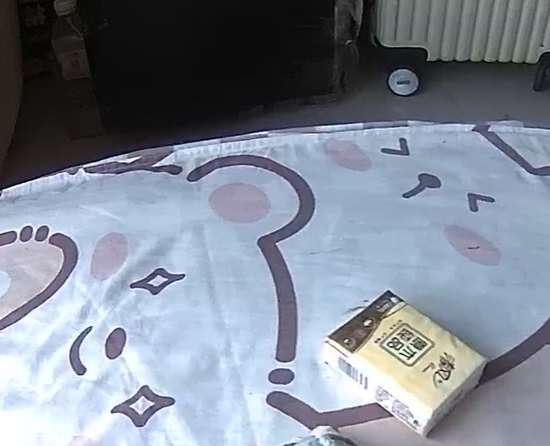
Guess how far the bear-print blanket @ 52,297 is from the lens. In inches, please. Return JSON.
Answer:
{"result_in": 16.1}
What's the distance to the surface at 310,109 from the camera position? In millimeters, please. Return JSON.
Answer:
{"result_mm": 914}
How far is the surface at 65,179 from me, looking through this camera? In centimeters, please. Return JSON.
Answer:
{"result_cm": 50.8}
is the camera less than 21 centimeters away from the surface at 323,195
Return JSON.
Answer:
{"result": false}
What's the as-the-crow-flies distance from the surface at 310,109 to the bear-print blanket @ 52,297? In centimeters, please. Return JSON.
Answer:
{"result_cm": 59.0}
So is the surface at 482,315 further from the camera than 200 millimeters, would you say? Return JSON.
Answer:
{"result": true}
